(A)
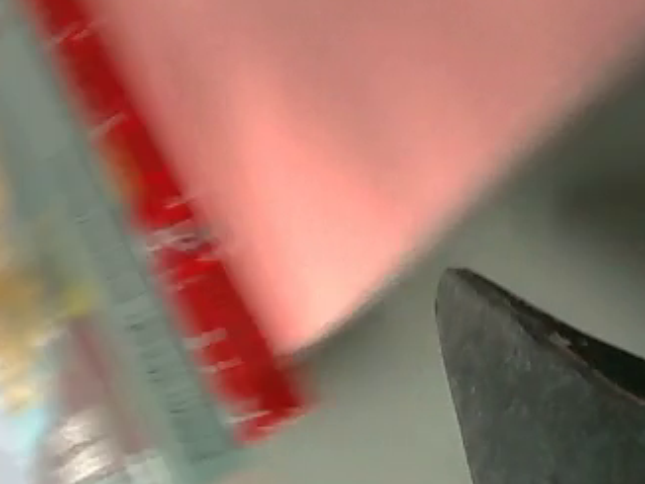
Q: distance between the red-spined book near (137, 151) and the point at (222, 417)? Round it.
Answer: 3 in
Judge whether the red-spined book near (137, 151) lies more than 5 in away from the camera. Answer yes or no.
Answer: yes
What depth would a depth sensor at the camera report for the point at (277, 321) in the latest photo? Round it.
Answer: 8 in
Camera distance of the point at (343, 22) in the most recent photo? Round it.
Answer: 6 in
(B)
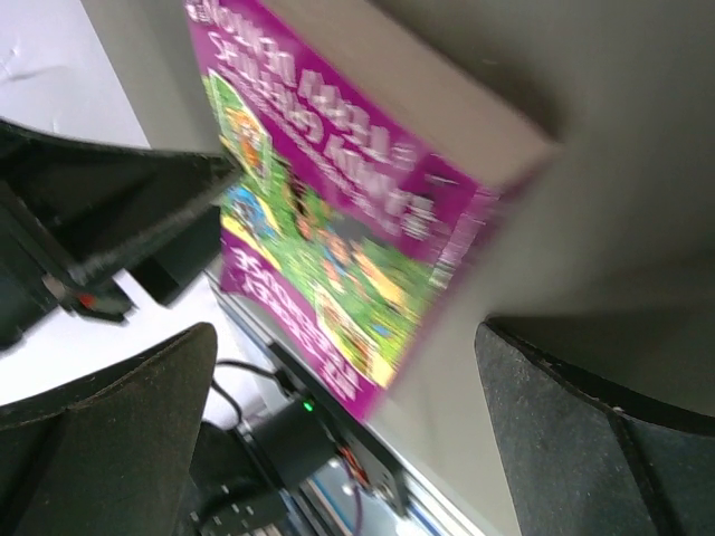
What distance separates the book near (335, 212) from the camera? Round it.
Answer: 6 in
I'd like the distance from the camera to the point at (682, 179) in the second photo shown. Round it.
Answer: 3 in
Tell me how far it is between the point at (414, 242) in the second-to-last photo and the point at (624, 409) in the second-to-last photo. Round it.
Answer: 3 in
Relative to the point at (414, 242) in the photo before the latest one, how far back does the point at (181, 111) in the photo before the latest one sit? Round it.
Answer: 2 in
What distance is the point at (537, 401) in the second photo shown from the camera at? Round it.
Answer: 4 in
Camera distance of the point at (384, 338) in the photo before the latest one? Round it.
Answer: 8 in
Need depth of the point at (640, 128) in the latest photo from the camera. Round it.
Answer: 3 in
